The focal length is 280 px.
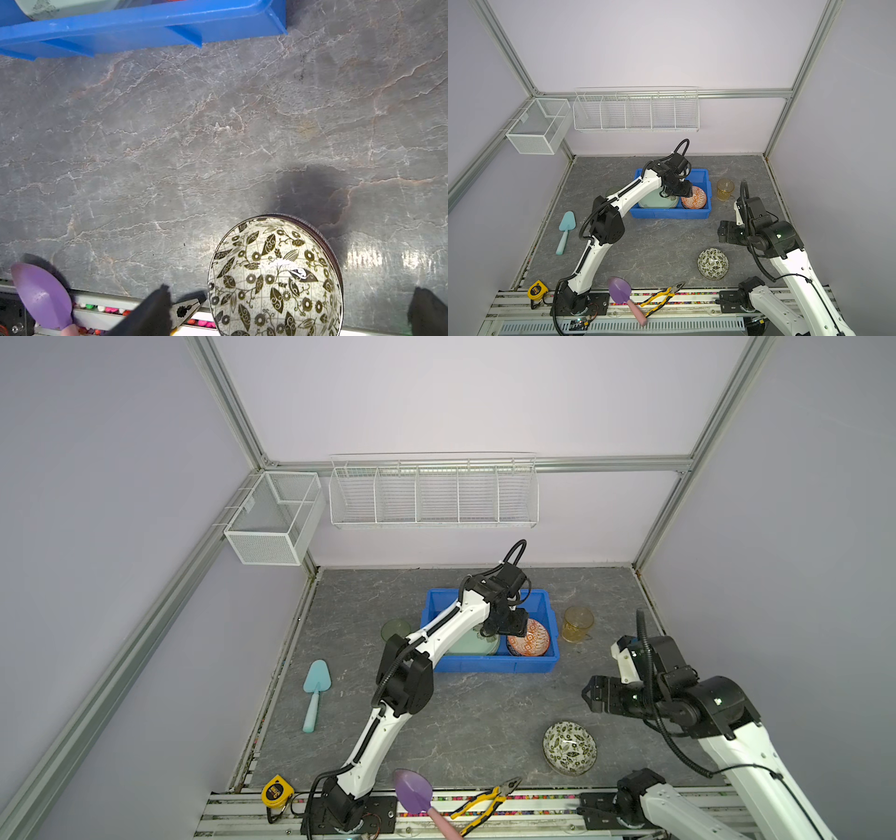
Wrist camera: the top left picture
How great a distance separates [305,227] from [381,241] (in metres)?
0.10

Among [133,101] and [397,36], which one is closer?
[397,36]

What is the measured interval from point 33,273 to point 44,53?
27.1 centimetres

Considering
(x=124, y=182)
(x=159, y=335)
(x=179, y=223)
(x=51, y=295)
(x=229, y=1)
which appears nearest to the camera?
(x=159, y=335)

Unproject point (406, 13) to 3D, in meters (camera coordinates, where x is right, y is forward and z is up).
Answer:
(0.171, 0.224, 0.137)

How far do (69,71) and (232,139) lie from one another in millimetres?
252

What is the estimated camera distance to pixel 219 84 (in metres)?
0.32

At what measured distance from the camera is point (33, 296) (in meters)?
0.46

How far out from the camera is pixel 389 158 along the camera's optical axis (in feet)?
0.80

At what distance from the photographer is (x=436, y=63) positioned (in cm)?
21.6

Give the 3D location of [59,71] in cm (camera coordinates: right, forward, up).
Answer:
(-21.2, 43.3, 12.4)

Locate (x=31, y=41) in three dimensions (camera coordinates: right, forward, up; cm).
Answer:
(-17.8, 31.3, 11.6)

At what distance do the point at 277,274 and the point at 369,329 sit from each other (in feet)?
0.35

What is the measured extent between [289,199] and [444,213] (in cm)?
14.9

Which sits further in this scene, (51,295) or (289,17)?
(51,295)

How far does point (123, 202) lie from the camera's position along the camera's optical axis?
0.40 m

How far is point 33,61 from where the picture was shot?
454 millimetres

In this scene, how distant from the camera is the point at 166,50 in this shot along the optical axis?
0.35m

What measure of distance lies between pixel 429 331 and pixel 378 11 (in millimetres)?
264

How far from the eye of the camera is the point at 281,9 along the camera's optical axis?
0.25 m

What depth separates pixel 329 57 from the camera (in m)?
0.26

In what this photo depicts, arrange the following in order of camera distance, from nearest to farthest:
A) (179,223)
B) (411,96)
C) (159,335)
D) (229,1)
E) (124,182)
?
(159,335) < (229,1) < (411,96) < (179,223) < (124,182)

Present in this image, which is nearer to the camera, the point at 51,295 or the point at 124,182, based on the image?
the point at 124,182
